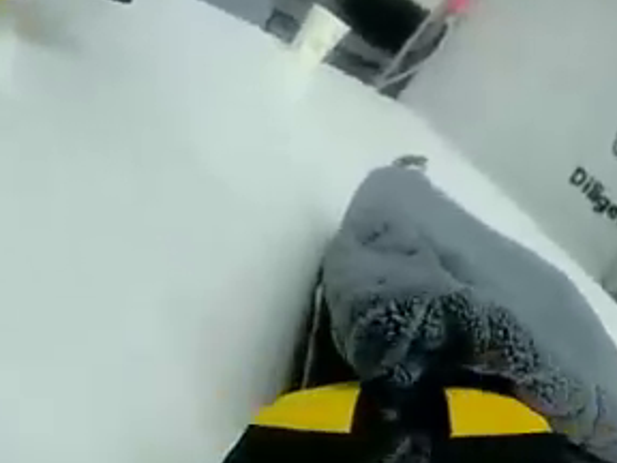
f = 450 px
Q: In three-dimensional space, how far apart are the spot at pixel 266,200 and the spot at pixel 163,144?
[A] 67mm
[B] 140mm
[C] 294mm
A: A
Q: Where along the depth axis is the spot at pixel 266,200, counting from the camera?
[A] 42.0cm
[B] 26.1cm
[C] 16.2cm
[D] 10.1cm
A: B
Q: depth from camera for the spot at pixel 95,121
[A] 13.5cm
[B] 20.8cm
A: B
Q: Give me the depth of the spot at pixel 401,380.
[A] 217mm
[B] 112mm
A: B
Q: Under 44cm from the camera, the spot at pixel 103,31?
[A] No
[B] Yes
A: B
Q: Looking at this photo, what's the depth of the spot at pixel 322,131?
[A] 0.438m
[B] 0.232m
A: A
